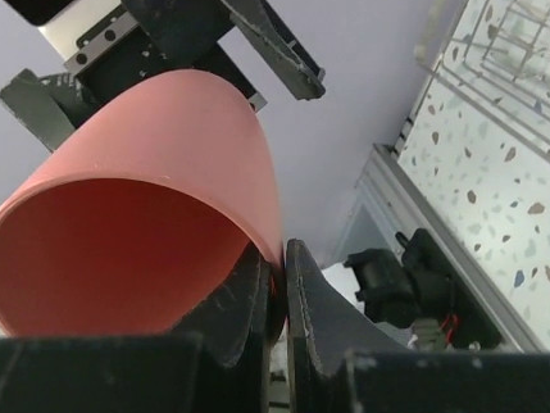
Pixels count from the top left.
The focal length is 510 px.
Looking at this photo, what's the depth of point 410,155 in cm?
The depth at point 410,155 is 77.1 cm.
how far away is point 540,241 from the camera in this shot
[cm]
The depth at point 540,241 is 54.2 cm.
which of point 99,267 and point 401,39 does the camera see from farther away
In terms of distance to the camera, between point 99,267 and point 401,39 the larger belongs to point 401,39.
